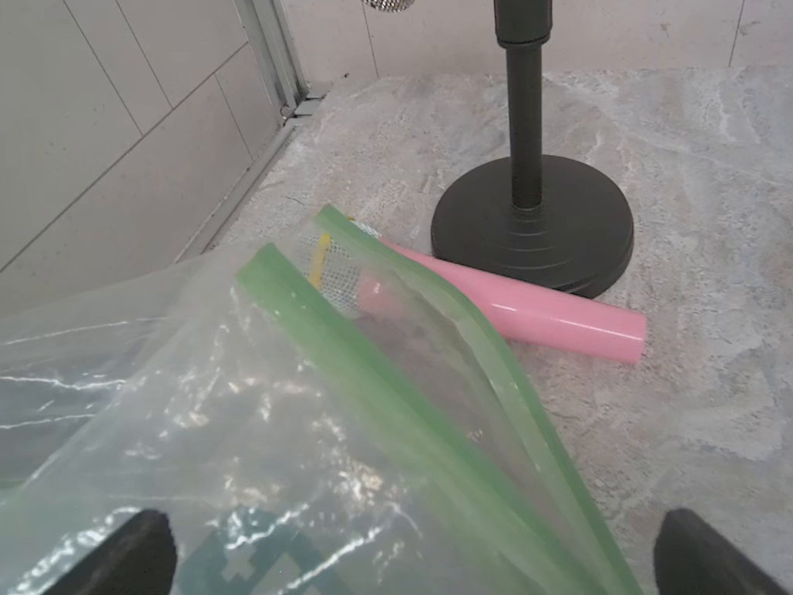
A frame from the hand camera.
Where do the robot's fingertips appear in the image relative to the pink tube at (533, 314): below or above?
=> below
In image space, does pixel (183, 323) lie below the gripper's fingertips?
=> no
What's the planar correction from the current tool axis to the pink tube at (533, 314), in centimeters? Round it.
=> 5 centimetres to the right, then 5 centimetres down
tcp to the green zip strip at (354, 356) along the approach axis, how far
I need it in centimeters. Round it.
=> 3 centimetres
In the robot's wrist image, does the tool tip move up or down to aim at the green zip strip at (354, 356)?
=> up
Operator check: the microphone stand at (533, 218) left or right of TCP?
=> right
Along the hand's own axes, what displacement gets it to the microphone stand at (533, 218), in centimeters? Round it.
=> 6 centimetres to the right, then 3 centimetres down, then 19 centimetres forward
